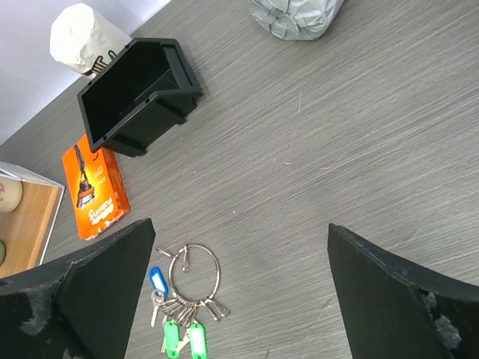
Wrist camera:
Input: Which half of a non-mirrored copy of this photo contains the blue-tagged key @ [158, 281], left or right?
Output: Left.
Input: After turning the picture upside down, would the green-tagged key @ [197, 336] end up nearer the top edge than the blue-tagged key @ [158, 281]?
Output: Yes.
